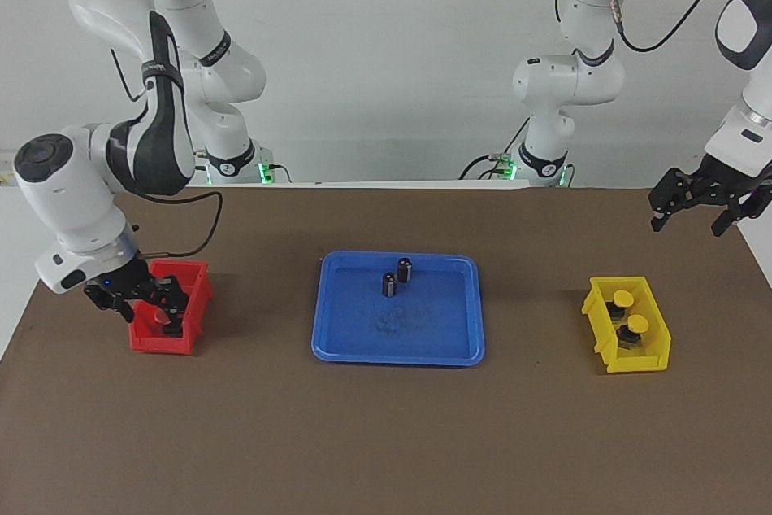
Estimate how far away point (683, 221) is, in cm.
120.0
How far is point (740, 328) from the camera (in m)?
1.029
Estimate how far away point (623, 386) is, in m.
0.943
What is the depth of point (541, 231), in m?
1.166
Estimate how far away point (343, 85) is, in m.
1.696
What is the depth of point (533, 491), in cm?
83.3
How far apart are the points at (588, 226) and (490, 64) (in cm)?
77.5
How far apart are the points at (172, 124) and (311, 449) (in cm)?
56.1
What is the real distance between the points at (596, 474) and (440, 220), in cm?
62.5
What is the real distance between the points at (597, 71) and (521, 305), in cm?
54.0
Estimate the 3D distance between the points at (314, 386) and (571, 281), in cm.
59.0
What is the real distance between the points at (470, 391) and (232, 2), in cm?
131.1
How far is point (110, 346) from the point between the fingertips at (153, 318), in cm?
18.7
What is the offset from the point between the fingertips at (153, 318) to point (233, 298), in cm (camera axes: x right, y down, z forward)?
8.2, -2.8, 18.6
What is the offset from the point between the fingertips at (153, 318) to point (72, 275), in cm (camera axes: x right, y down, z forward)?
-1.7, -7.1, -19.4
